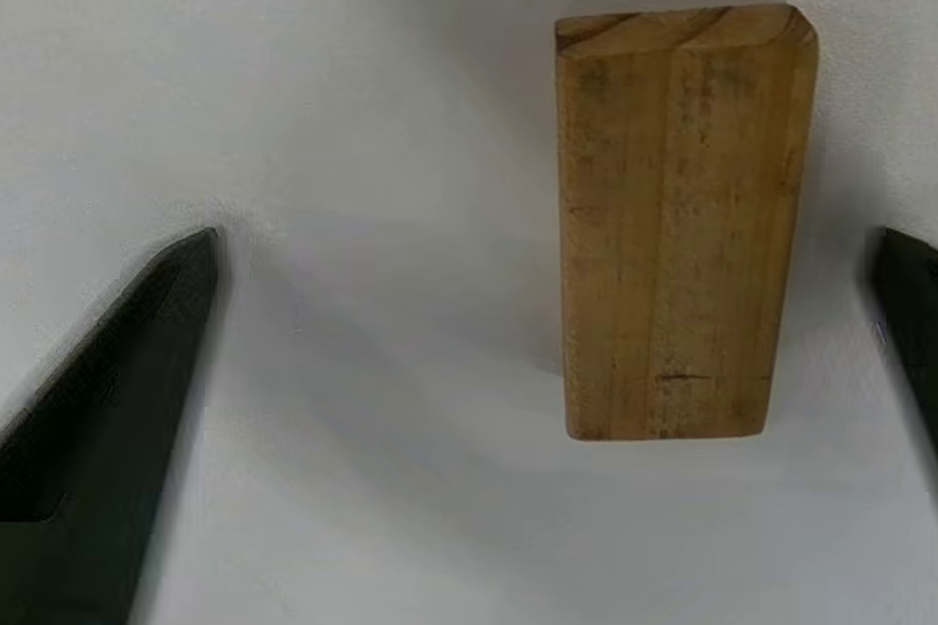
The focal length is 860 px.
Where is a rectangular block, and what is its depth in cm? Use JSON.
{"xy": [681, 81], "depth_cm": 9.6}
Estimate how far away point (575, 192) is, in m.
0.104
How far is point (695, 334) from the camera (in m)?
0.113
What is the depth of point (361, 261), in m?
0.128
